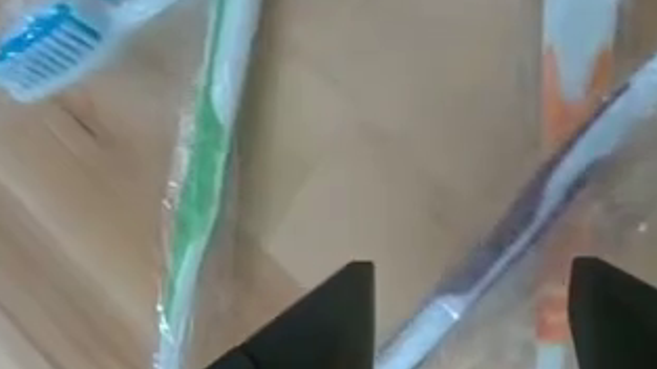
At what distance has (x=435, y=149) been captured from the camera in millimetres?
149

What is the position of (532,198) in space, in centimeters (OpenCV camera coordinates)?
(3.7, 0.2, 11.9)

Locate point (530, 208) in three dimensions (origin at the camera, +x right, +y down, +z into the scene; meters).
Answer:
(0.036, 0.004, 0.119)

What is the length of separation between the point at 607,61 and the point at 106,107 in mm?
131

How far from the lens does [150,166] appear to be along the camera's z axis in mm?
187

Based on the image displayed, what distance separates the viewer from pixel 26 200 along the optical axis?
20.9 centimetres

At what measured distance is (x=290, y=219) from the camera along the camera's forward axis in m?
0.17

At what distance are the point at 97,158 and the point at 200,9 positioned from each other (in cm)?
5.3

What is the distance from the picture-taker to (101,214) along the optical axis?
0.646ft

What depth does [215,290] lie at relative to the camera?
0.18 metres

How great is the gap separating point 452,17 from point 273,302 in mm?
83

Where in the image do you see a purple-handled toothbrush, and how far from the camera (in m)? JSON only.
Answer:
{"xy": [498, 254], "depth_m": 0.125}

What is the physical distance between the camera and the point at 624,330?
0.08 metres

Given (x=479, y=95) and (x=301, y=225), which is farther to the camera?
(x=301, y=225)

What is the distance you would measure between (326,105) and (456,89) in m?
0.03

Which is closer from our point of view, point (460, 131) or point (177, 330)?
point (460, 131)

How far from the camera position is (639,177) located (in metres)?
0.13

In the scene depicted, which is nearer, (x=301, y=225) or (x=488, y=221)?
(x=488, y=221)
